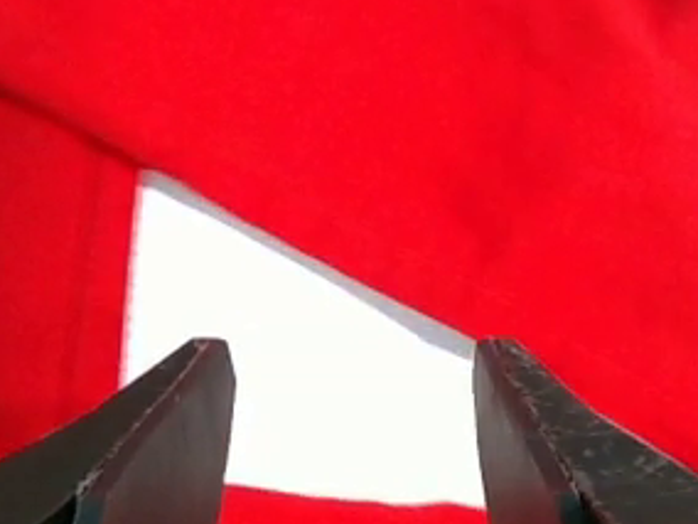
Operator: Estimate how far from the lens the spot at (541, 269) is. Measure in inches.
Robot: about 12.5 in
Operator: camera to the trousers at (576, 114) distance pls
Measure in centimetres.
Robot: about 33.9 cm
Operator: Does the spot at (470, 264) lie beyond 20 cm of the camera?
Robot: yes
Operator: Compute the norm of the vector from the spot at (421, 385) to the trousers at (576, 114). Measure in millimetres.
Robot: about 116 mm
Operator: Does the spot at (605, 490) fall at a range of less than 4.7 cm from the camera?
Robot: no
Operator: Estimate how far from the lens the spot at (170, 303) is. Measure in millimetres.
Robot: about 266 mm
